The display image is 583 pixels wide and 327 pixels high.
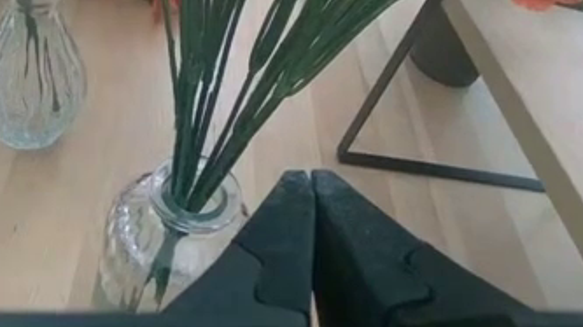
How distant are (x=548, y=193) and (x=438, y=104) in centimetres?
26.8

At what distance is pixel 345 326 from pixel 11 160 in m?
0.282

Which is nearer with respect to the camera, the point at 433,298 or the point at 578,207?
the point at 433,298

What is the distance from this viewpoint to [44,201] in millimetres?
298

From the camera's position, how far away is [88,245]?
291 mm

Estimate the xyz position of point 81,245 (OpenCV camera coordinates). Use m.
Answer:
(-0.108, 0.042, 0.290)

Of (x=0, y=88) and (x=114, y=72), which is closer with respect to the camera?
(x=0, y=88)

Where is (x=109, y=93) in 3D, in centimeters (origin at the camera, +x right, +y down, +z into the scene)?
(-12.1, -4.6, 36.6)

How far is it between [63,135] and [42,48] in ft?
0.213

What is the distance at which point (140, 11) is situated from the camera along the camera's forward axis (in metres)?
0.435

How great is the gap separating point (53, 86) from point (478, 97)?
14.24 inches

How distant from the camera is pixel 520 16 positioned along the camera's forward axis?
293 millimetres

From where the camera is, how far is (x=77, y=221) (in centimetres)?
29.8

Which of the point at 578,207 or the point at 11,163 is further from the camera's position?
the point at 11,163

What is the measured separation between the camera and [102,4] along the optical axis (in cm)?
42.4

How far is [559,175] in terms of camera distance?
0.713 feet

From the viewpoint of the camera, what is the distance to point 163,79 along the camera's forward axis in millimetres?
393

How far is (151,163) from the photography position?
0.341 metres

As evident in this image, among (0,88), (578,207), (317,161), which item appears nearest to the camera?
(578,207)

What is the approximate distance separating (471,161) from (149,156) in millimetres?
244

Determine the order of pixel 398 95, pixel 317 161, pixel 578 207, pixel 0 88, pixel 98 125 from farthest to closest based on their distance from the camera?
pixel 398 95 > pixel 317 161 > pixel 98 125 > pixel 0 88 > pixel 578 207

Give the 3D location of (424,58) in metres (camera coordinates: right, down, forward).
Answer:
(0.116, -0.093, 0.503)

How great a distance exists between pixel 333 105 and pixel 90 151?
0.188 metres
